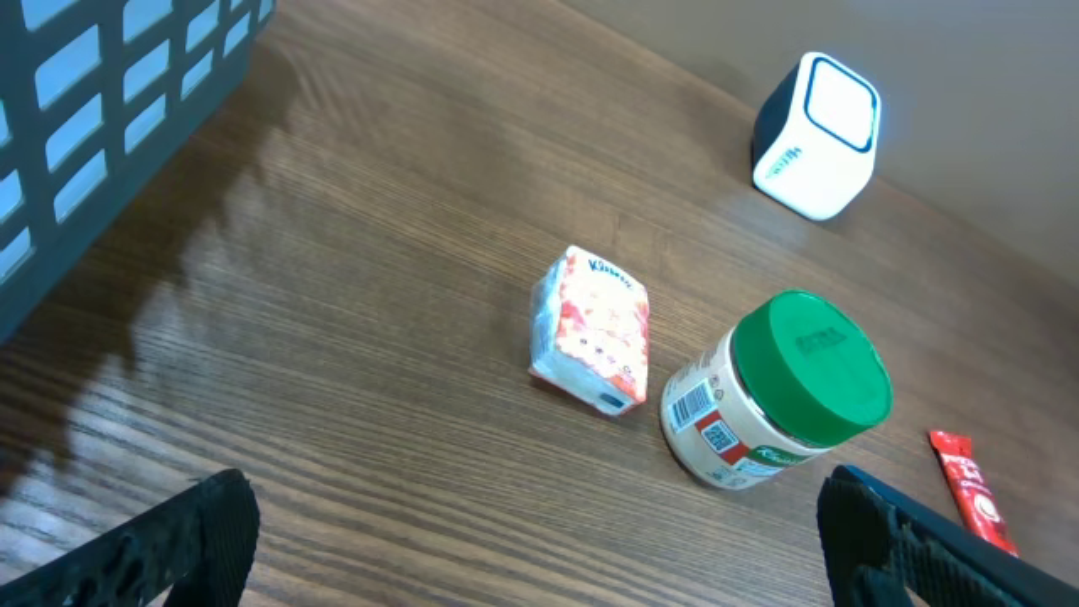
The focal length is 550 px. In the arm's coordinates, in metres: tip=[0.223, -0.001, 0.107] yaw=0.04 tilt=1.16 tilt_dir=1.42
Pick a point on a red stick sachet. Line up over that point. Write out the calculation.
Red stick sachet: pixel (983, 520)
Where the gripper would land: below the image
Offset right in the image ≈ 0.346 m
Offset up in the image ≈ 0.069 m
Image right, in the arm's axes = (cos(yaw), sin(yaw)) = (cos(0.04), sin(0.04)) = (0.999, 0.040)
Image up, in the arm's axes = (-sin(yaw), cos(yaw)) = (-0.040, 0.999)
Move = offset right * image right + offset up * image up = 0.346 * (0.999, 0.040) + 0.069 * (-0.040, 0.999) = (0.343, 0.083) m
New position = tip + move = (0.223, -0.001) + (0.343, 0.083) = (0.566, 0.082) m
Distance to move = sqrt(0.343^2 + 0.083^2) = 0.353 m
Lined up already (within 0.02 m)? 0.353 >= 0.02, so no
